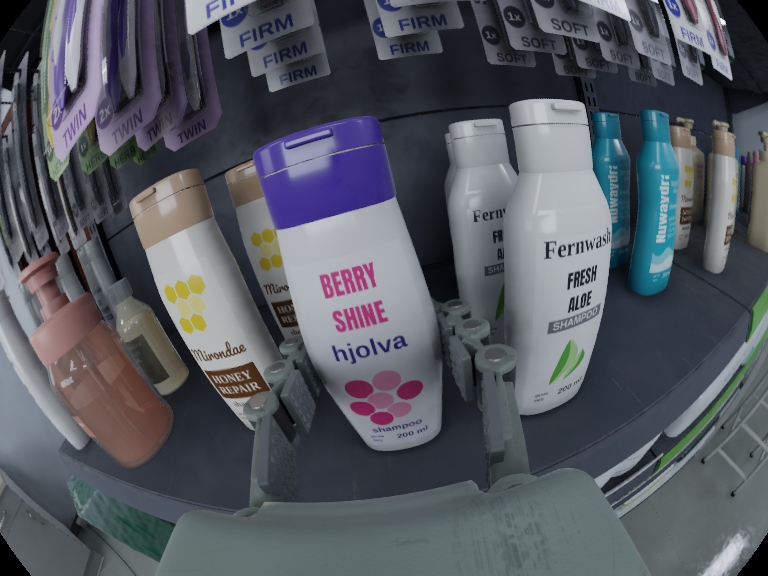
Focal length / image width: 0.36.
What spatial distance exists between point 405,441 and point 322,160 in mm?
149

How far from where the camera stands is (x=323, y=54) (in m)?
0.132

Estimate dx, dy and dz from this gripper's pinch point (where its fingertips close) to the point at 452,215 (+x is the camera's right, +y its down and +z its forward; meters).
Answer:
(0.050, -0.074, 0.027)

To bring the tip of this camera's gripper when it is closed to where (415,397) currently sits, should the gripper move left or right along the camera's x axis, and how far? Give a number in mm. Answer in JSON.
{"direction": "right", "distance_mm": 19}

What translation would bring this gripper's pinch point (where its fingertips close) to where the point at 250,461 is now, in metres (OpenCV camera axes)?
(-0.092, 0.099, 0.007)

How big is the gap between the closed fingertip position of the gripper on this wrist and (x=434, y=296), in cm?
17.5

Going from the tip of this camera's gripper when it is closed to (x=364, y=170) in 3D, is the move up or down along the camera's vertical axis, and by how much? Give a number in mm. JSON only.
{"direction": "up", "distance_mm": 64}

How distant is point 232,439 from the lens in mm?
175

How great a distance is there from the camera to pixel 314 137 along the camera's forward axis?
0.074m

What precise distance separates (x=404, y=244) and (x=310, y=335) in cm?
5.2

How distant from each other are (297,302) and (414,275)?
4.7cm

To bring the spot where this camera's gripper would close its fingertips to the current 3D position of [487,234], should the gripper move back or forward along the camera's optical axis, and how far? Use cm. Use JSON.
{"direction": "forward", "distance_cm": 1.9}

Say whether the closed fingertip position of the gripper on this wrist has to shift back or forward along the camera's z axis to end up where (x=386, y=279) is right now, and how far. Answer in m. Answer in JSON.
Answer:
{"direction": "back", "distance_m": 0.049}

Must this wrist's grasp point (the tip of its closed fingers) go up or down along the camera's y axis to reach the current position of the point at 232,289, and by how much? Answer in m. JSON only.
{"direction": "up", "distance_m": 0.025}

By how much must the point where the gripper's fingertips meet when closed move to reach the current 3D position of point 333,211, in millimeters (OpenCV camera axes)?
(-13, -51, -60)

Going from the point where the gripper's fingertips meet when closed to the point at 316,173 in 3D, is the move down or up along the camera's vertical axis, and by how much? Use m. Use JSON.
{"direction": "up", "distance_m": 0.063}

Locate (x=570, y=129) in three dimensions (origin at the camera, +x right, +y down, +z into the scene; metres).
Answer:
(0.075, -0.063, 0.079)

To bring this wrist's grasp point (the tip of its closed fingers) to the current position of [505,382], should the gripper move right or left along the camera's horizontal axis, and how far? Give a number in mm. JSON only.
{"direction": "right", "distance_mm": 44}

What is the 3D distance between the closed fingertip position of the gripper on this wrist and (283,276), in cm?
10.8

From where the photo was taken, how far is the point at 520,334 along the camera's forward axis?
0.121 m
